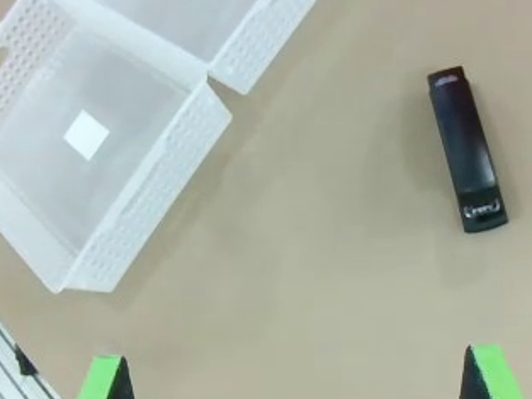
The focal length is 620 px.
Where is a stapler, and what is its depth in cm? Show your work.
Position in the image: (468, 148)
Edge pixels: (447, 70), (487, 230)
Apparent size = √((487 − 447)² + (230 − 70)²) = 165 px
True size ≈ 11.9 cm
Depth = focal length × true size ÷ apparent size = 620 × 11.9 ÷ 165 = 44.7 cm
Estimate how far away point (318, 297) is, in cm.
46.2
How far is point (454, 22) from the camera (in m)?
0.490
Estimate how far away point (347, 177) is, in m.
0.483
